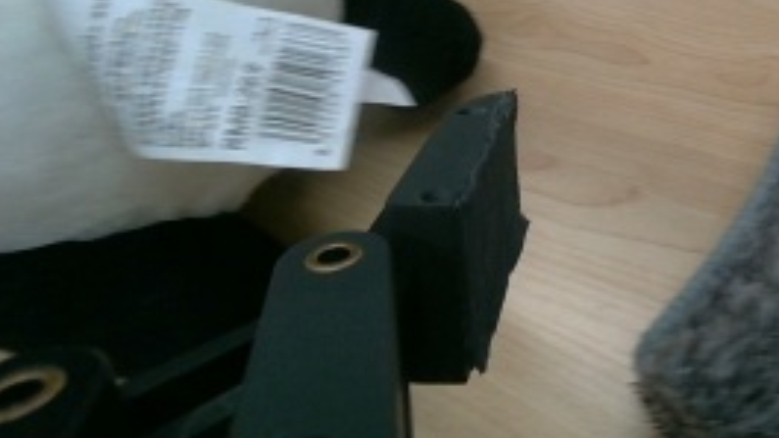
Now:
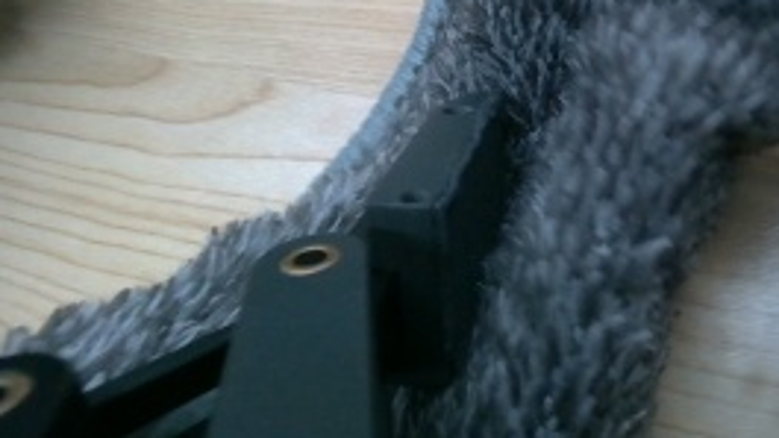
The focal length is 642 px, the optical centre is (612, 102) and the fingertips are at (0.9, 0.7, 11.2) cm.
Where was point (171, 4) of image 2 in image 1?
[550, 117]
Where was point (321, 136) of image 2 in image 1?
[679, 233]
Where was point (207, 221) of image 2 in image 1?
[606, 277]
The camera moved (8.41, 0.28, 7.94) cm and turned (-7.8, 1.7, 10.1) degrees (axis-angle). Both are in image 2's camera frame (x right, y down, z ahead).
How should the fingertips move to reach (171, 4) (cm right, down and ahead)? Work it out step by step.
In image 1: (550, 117)
Lens distortion: small
With the camera's turn undone = (550, 117) rotated by (7.8, -1.7, -10.1) degrees = (526, 42)
Disparity in x = 526 - 171 = 355 px
Pixels from centre = 526 - 612 = -86 px
Depth = (focal length * move right - pixels from centre * move ahead) / disparity = (642 * 8.41 - (-86) * 7.94) / 355 = (5399.22 - (-682.84)) / 355 = 6082.06 / 355 = 17.1 cm
Right of the camera ~ -11.9 cm
Down from the camera ~ -2.6 cm
Offset = (right, down, depth) - fingertips = (-11.9, -2.6, 17.1) - (0.9, 0.7, 11.2) = (-12.8, -3.3, 5.9) cm
Would closing now pinch that exact spot? no
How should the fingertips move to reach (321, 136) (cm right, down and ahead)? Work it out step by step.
In image 1: (679, 233)
Lens distortion: small
With the camera's turn undone = (679, 233) rotated by (7.8, -1.7, -10.1) degrees = (673, 132)
Disparity in x = 673 - 321 = 352 px
Pixels from centre = 673 - 612 = 61 px
Depth = (focal length * move right - pixels from centre * move ahead) / disparity = (642 * 8.41 - 61 * 7.94) / 352 = (5399.22 - 484.34) / 352 = 4914.88 / 352 = 14.0 cm
Right of the camera = (x - centre x) * depth / focal length = (321 - 612) * 14.0 / 642 = -6.3 cm
Down from the camera = (y - centre y) * depth / focal length = (136 - 102) * 14.0 / 642 = 0.7 cm
Offset = (right, down, depth) - fingertips = (-6.3, 0.7, 14.0) - (0.9, 0.7, 11.2) = (-7.2, 0.0, 2.8) cm
Would closing now pinch that exact spot? no
